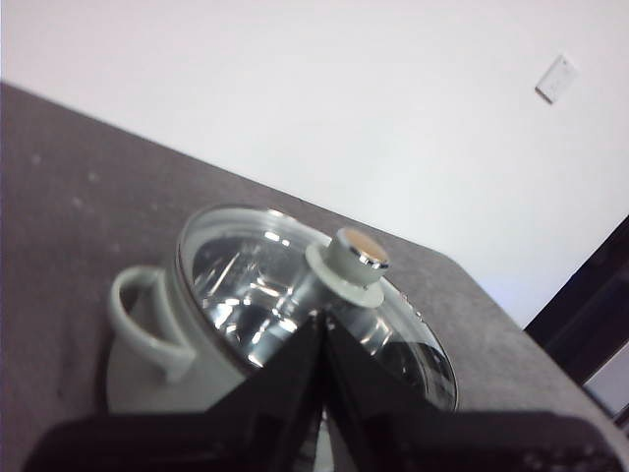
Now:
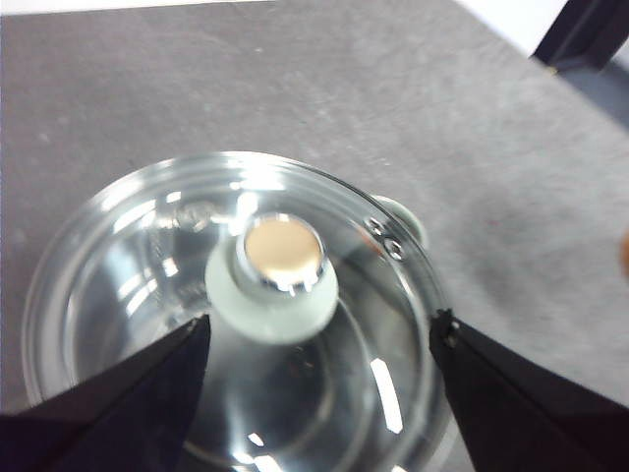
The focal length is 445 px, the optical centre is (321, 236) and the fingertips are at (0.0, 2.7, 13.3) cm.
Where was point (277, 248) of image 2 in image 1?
[363, 242]
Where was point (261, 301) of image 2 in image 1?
[341, 274]
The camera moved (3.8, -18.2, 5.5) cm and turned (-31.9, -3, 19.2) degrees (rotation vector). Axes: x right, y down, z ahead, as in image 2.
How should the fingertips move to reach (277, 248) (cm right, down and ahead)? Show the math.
In image 1: (363, 242)
Lens distortion: small
Without the rotation = (363, 242) rotated by (31.9, 3, -19.2) degrees = (349, -51)
Parallax in y = -51 - 248 = -299 px
Pixels from centre = -51 - 236 = -287 px
Depth = (focal length * move down - pixels from centre * move ahead) / parallax = (445 * (-18.2) - (-287) * 5.5) / (-299) = (-8099 - (-1578.5)) / (-299) = -6520.5 / (-299) = 21.8 cm
Right of the camera = (x - centre x) * depth / focal length = (277 - 321) * 21.8 / 445 = -2.2 cm
Down from the camera = (y - centre y) * depth / focal length = (248 - 236) * 21.8 / 445 = 0.6 cm
Offset = (right, down, depth) - fingertips = (-2.2, 0.6, 21.8) - (0.0, 2.7, 13.3) = (-2.2, -2.1, 8.5) cm
If I closed now, would that point be between the fingertips? no
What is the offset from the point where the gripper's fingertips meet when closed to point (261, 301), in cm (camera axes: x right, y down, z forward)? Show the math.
In image 1: (341, 274)
Lens distortion: small
Without the rotation = (341, 274) rotated by (31.9, 3, -19.2) degrees = (336, -1)
Parallax in y = -1 - 301 = -302 px
Pixels from centre = -1 - 236 = -237 px
Depth = (focal length * move down - pixels from centre * move ahead) / parallax = (445 * (-18.2) - (-237) * 5.5) / (-302) = (-8099 - (-1303.5)) / (-302) = -6795.5 / (-302) = 22.5 cm
Right of the camera = (x - centre x) * depth / focal length = (261 - 321) * 22.5 / 445 = -3.0 cm
Down from the camera = (y - centre y) * depth / focal length = (301 - 236) * 22.5 / 445 = 3.3 cm
Offset = (right, down, depth) - fingertips = (-3.0, 3.3, 22.5) - (0.0, 2.7, 13.3) = (-3.0, 0.6, 9.2) cm
If I closed now, would that point be between the fingertips? no
